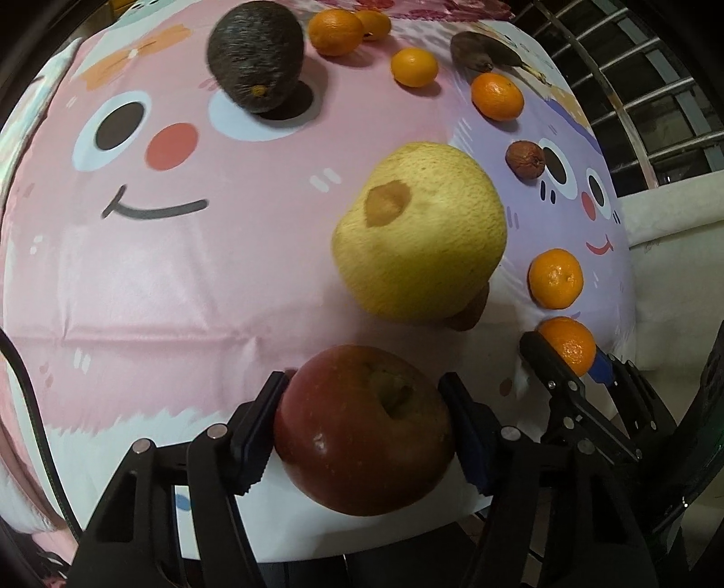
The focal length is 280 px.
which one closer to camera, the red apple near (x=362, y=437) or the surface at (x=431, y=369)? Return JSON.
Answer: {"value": "red apple near (x=362, y=437)"}
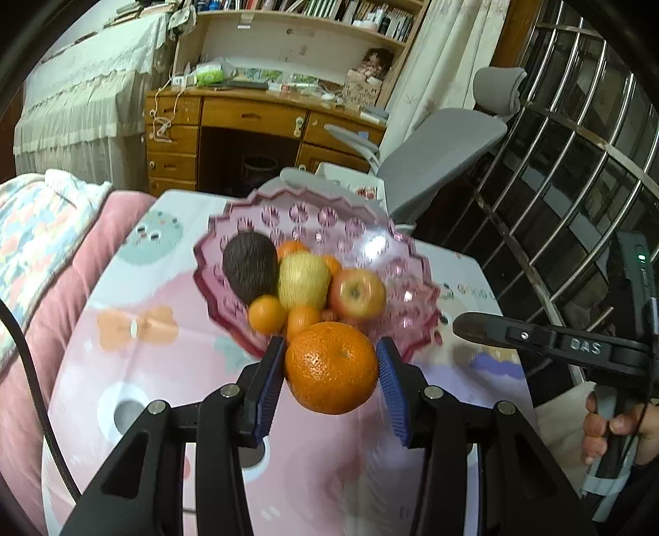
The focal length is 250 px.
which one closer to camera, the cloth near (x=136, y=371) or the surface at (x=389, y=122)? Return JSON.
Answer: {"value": "cloth near (x=136, y=371)"}
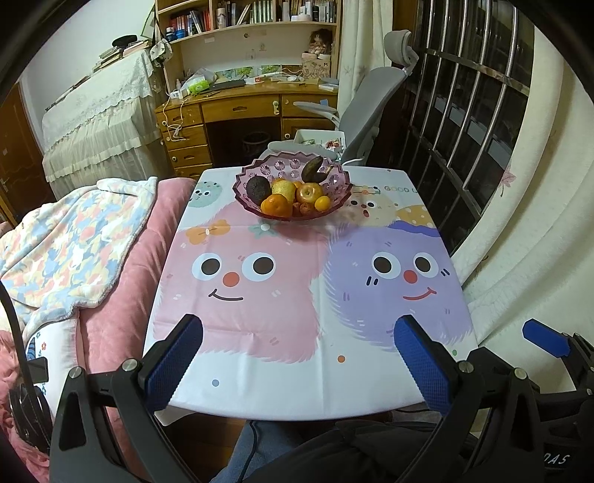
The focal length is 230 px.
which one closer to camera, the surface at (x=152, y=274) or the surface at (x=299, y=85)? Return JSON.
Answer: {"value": "surface at (x=152, y=274)"}
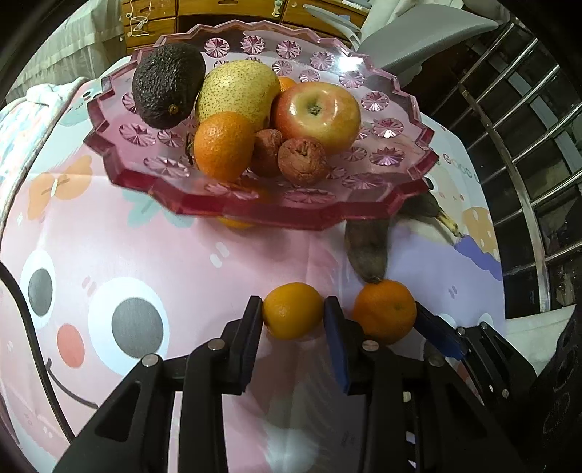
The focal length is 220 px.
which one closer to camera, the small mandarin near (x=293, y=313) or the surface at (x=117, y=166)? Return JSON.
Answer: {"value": "surface at (x=117, y=166)"}
